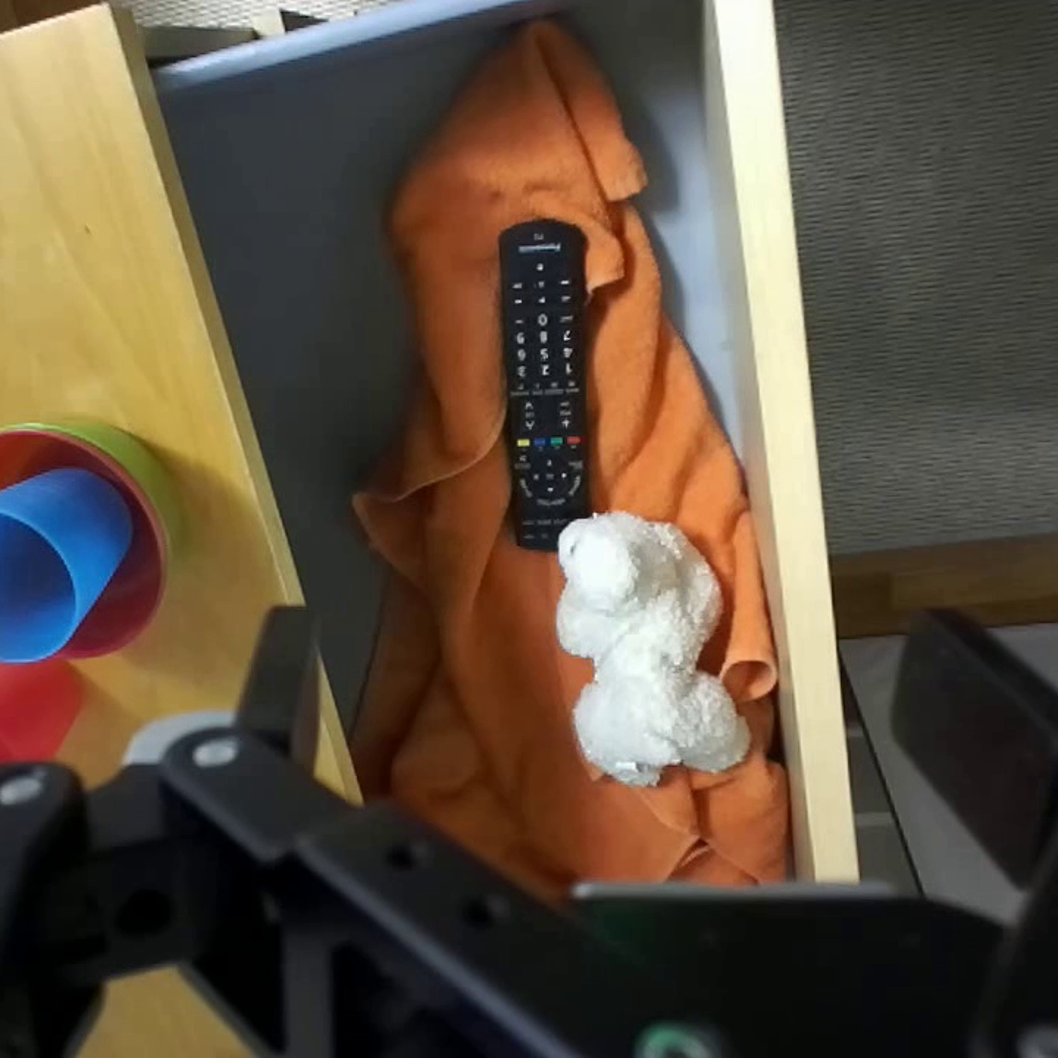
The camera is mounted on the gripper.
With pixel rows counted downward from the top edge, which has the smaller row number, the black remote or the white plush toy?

The black remote.

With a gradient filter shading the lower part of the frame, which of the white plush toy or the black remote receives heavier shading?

The white plush toy.

